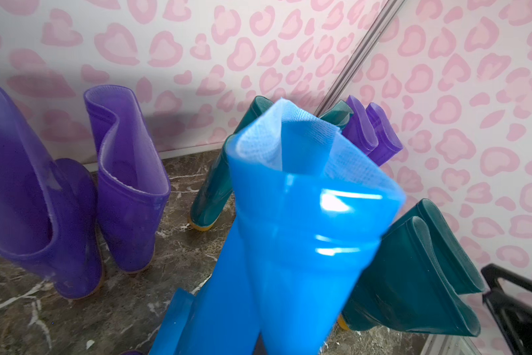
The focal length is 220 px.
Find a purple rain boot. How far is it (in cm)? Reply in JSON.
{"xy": [110, 101], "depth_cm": 25.8}
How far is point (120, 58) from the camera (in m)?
0.37
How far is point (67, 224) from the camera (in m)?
0.20
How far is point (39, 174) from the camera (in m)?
0.18
